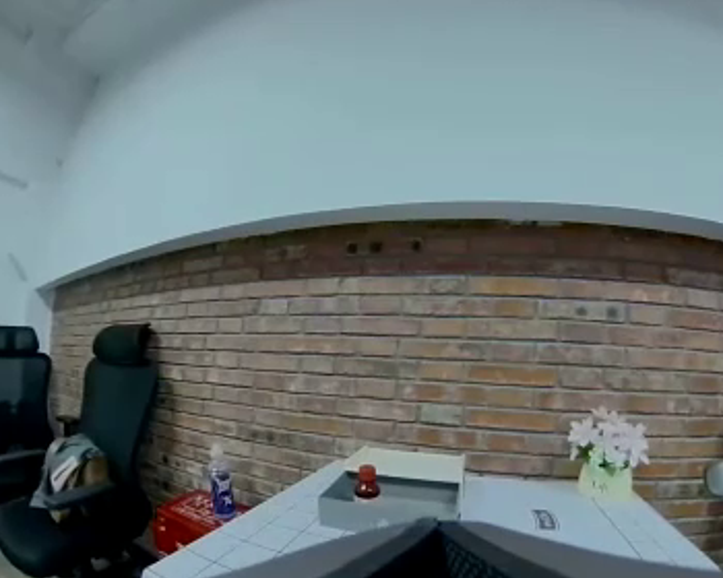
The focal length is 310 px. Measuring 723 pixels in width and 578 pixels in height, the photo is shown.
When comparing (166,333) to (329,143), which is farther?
(166,333)

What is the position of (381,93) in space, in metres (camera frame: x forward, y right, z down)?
(0.887, 0.038, -0.571)

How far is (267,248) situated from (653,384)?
123.4 cm

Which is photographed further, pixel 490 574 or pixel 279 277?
pixel 279 277

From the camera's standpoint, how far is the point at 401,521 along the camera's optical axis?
15.58 inches

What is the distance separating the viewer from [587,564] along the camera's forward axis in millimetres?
45

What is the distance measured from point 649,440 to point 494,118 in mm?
926

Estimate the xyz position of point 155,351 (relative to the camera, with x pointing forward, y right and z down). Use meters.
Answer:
(1.238, -0.878, 0.224)

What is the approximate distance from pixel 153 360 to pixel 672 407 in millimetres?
1829

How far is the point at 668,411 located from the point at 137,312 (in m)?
2.001

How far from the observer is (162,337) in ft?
4.059

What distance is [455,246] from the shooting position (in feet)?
2.774

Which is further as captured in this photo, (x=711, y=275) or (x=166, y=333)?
(x=166, y=333)

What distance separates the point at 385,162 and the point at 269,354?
0.661m

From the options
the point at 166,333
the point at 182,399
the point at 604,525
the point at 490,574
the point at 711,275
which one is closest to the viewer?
the point at 490,574

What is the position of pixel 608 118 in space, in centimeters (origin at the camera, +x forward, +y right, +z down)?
(62.6, 58.2, -47.4)

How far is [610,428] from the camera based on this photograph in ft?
1.532

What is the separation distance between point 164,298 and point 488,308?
126.8 cm

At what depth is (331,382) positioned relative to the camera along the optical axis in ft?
2.907

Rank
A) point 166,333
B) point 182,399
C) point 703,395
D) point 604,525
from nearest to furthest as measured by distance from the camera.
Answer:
point 604,525
point 703,395
point 182,399
point 166,333

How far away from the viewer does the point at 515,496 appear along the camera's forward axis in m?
0.523

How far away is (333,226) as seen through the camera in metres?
1.012

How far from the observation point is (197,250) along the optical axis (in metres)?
1.245
